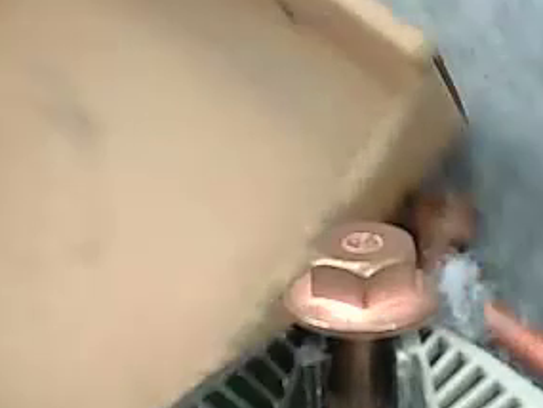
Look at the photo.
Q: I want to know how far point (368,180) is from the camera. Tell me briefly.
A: About 19 cm from the camera.
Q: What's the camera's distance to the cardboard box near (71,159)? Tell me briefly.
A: It's roughly 26 cm from the lens.
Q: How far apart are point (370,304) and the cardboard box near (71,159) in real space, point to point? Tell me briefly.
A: That's roughly 16 cm.
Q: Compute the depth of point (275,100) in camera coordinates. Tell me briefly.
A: Roughly 24 cm from the viewpoint.
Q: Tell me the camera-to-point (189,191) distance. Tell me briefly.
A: Approximately 25 cm.
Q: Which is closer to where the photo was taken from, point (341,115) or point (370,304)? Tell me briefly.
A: Point (370,304) is nearer the lens.
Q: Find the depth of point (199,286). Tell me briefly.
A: About 24 cm from the camera.
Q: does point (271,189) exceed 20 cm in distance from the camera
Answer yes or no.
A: Yes
